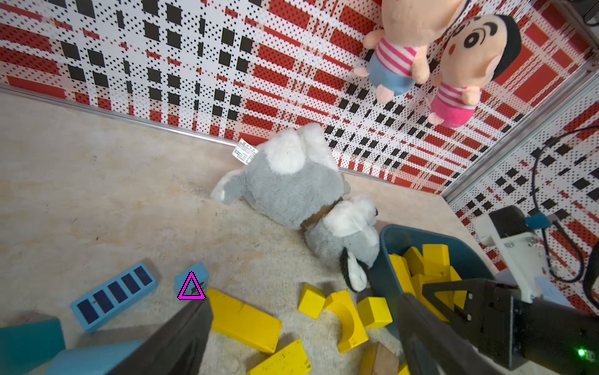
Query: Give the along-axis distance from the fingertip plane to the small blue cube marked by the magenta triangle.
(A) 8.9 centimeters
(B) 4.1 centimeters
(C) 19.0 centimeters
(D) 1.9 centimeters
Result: A
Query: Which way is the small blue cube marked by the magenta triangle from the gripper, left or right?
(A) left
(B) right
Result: A
